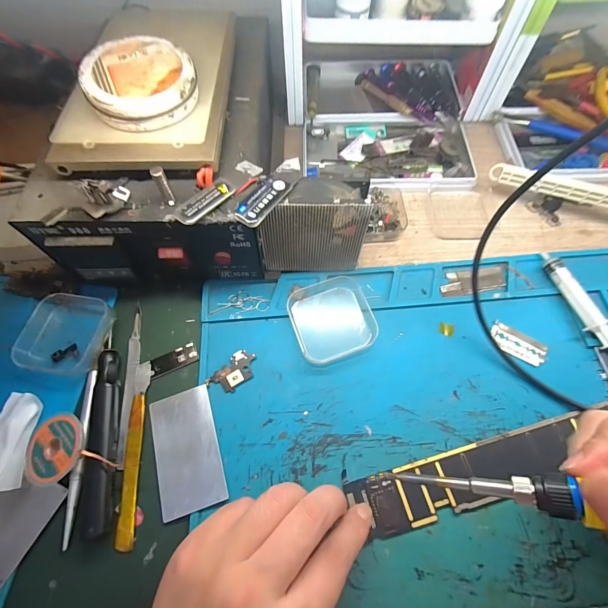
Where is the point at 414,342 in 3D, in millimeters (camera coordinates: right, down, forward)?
(90, 31, 270)

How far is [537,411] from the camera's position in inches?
9.69

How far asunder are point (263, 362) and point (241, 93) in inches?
8.75

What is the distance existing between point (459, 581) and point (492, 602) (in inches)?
0.77

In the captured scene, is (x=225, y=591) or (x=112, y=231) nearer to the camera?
(x=225, y=591)

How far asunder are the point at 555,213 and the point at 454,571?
32.6 cm

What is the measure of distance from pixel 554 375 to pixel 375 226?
189mm

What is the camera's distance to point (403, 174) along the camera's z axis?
0.353m

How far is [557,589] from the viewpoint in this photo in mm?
201

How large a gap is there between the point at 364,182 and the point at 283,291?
0.110 m

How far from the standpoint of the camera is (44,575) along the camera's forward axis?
208 millimetres

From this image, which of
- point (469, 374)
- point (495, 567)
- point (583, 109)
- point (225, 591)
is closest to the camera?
point (225, 591)

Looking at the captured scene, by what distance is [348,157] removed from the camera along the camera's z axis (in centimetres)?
36.3

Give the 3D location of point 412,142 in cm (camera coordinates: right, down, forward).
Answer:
(12.0, -17.8, 36.7)

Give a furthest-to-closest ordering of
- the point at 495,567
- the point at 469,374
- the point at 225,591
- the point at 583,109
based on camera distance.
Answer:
the point at 583,109
the point at 469,374
the point at 495,567
the point at 225,591

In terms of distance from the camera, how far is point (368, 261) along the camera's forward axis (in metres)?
0.312

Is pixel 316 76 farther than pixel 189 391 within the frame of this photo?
Yes

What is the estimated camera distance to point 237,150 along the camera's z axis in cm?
24.9

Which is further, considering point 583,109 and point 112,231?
point 583,109

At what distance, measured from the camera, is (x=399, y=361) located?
0.264 metres

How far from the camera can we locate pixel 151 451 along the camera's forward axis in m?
0.238

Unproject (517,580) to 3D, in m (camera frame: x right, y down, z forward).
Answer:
(0.130, 0.169, 0.203)

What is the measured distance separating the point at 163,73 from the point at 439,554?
0.361 meters
